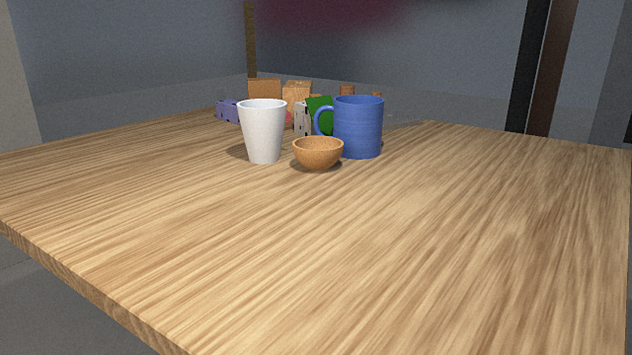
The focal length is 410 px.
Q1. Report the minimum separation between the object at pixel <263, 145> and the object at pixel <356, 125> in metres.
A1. 0.061m

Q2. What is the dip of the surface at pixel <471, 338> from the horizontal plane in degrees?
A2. 0°

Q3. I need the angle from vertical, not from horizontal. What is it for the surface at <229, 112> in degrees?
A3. 0°

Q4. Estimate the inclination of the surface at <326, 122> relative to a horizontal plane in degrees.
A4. 57°

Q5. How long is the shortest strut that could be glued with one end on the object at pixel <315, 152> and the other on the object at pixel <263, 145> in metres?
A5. 0.024m

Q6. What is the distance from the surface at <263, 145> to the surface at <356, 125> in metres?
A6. 0.161m

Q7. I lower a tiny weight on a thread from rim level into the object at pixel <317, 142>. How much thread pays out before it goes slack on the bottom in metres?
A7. 0.039m

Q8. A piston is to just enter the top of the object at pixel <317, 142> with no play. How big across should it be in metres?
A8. 0.075m

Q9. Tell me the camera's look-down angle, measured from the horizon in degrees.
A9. 22°

